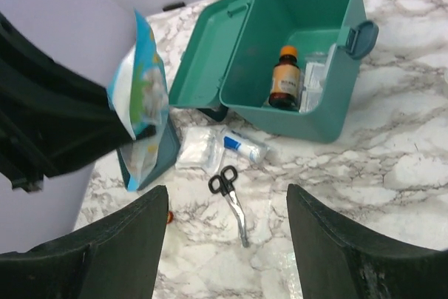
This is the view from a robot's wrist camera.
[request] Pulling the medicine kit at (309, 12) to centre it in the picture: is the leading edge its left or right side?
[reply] left
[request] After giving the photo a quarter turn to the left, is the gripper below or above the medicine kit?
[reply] below
